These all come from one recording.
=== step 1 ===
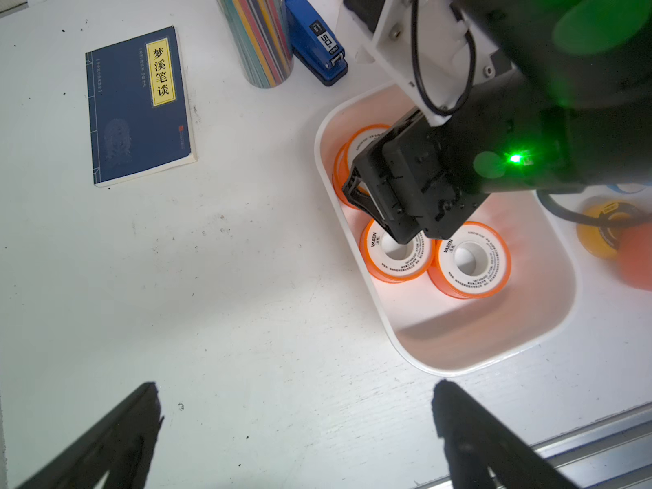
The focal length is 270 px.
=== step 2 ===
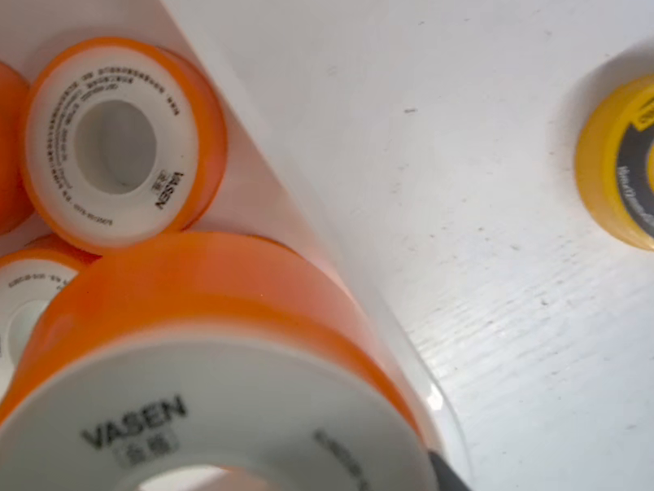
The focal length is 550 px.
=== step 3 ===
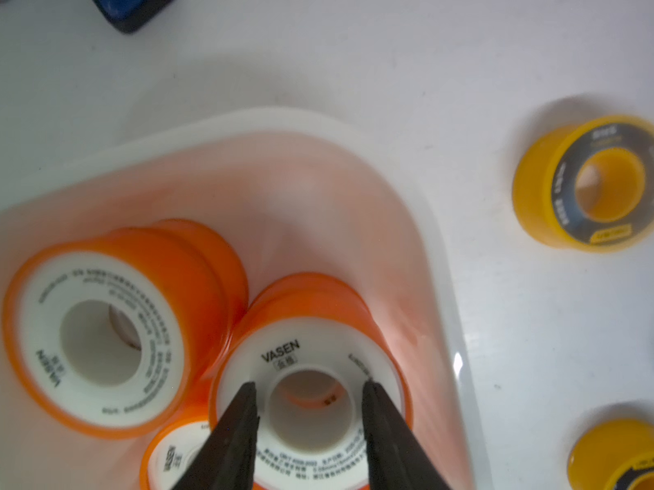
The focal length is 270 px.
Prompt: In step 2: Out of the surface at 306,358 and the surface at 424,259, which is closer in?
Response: surface at 306,358

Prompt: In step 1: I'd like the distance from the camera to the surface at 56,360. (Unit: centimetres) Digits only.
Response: 28.5

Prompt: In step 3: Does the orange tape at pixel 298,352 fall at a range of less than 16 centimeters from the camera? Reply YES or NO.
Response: YES.

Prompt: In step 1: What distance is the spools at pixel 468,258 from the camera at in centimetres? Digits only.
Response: 29.8

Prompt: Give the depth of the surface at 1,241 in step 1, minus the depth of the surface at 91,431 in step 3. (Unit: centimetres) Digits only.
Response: 20.8

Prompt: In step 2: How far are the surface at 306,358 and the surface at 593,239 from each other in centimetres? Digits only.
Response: 16.5

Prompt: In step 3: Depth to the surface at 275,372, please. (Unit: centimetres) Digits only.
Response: 9.4

